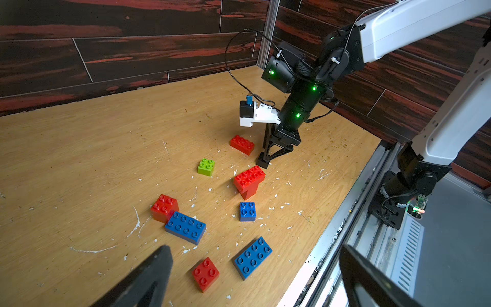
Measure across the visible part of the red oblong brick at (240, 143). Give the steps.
Real span ≈ 6.6 cm
Edge pixels: (231, 139), (253, 150)
Span in pixels = √((253 − 231)² + (150 − 139)²) = 25 px
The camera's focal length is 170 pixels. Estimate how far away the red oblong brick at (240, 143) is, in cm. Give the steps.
Distance = focal length × real span ÷ span in pixels = 170 × 6.6 ÷ 25 = 44.9 cm
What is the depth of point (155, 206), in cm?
30.3
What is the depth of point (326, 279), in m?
0.315
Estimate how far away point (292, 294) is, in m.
0.288
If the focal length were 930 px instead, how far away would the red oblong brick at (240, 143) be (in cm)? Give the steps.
Distance = focal length × real span ÷ span in pixels = 930 × 6.6 ÷ 25 = 245.5 cm
